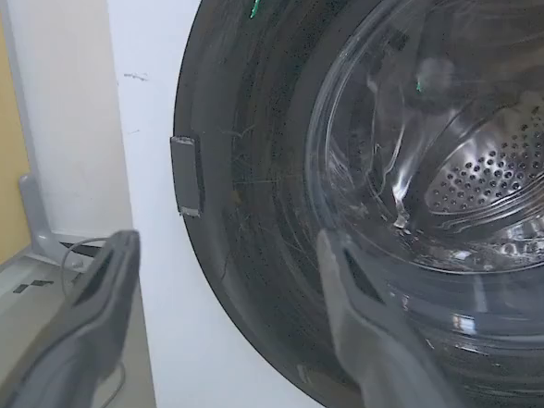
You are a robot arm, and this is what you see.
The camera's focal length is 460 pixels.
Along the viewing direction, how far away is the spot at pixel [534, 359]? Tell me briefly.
About 38.0 centimeters.
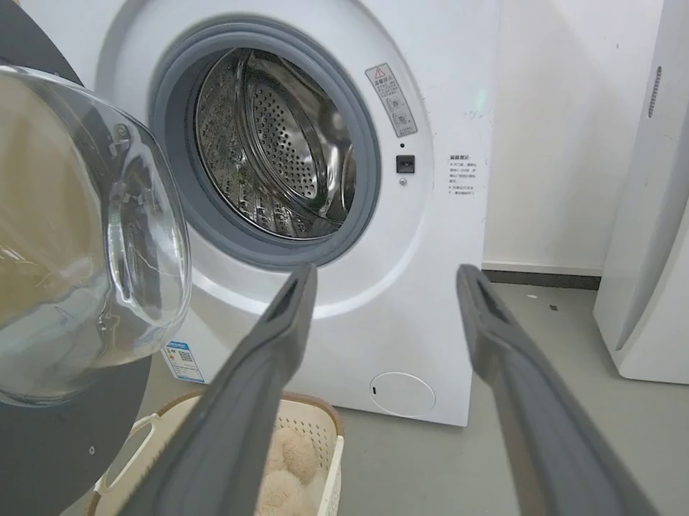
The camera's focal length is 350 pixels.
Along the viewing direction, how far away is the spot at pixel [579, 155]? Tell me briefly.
About 77.5 centimeters.
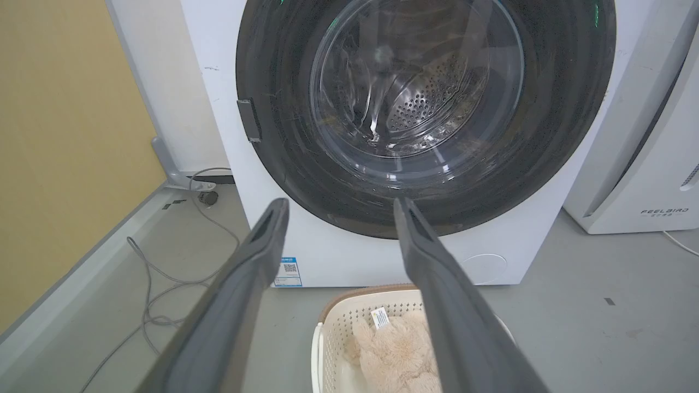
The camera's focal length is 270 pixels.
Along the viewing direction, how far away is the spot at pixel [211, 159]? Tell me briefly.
About 108.1 centimeters.
